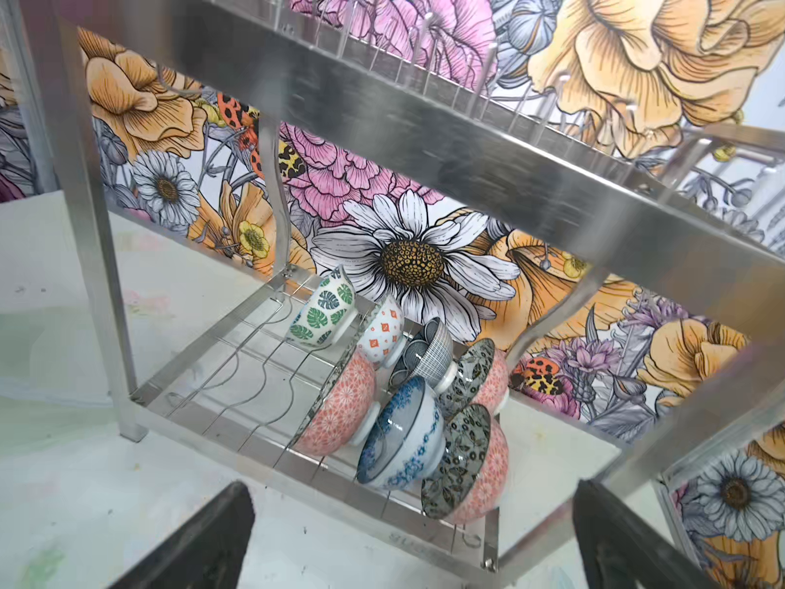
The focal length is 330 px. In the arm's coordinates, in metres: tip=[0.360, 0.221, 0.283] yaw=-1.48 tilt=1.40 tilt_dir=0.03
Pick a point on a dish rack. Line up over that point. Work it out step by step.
Dish rack: at (508, 164)
Going straight down, the gripper lands: below the picture
Offset right in the picture ≈ 0.020 m
Offset up in the picture ≈ 0.097 m
Picture right, in the arm's axes = (cos(yaw), sin(yaw)) = (cos(-1.48), sin(-1.48)) = (0.091, -0.996)
Picture up, in the arm's axes = (-sin(yaw), cos(yaw)) = (0.996, 0.091)
Move = offset right × picture right + offset up × picture up = 0.020 × (0.091, -0.996) + 0.097 × (0.996, 0.091) = (0.098, -0.011) m
Target = tip + move = (0.360, 0.221) + (0.098, -0.011) = (0.458, 0.210) m
Distance to move = √(0.098² + (-0.011)²) = 0.099 m
Lined up before moving (within 0.02 m)? 0.099 ≥ 0.02, so no
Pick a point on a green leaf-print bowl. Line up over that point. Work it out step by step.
Green leaf-print bowl: at (322, 322)
Going straight down, the gripper lands: below the picture
Offset right in the picture ≈ -0.049 m
Offset up in the picture ≈ 0.270 m
Picture right, in the arm's axes = (cos(yaw), sin(yaw)) = (cos(-1.48), sin(-1.48)) = (0.091, -0.996)
Picture up, in the arm's axes = (-sin(yaw), cos(yaw)) = (0.996, 0.091)
Move = offset right × picture right + offset up × picture up = -0.049 × (0.091, -0.996) + 0.270 × (0.996, 0.091) = (0.264, 0.073) m
Target = tip + move = (0.360, 0.221) + (0.264, 0.073) = (0.624, 0.294) m
Distance to move = √(0.264² + 0.073²) = 0.274 m
Lined up before moving (within 0.02 m)? 0.274 ≥ 0.02, so no
